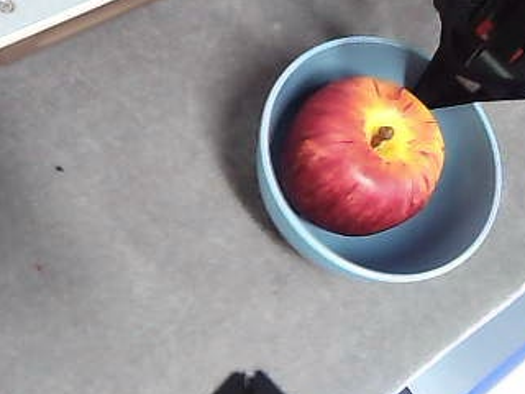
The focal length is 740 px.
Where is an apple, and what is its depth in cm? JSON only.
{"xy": [363, 153], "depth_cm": 33.3}
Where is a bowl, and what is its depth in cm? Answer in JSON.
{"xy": [440, 237], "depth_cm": 35.8}
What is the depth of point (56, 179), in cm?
35.5
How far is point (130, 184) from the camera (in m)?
0.36
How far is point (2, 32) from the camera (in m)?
0.32
